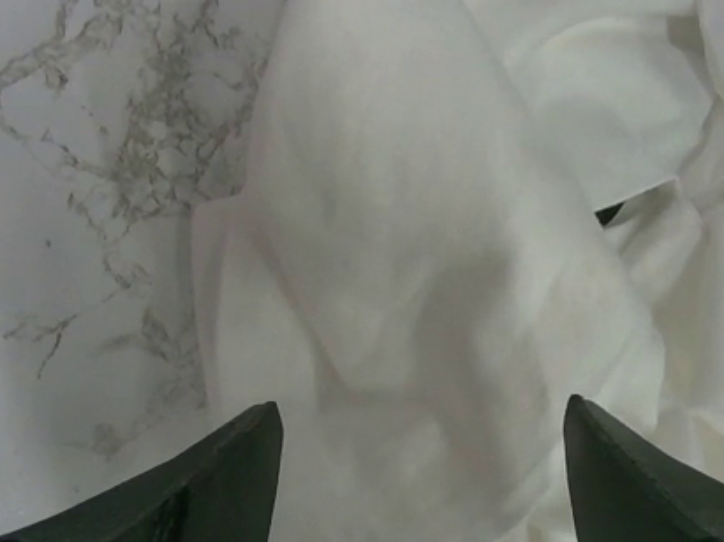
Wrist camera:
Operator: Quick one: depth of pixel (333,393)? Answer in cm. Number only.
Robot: 17.7
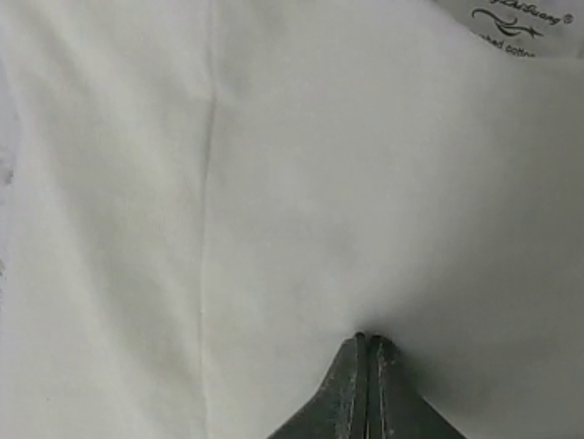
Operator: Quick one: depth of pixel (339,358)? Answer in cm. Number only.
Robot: 13.1
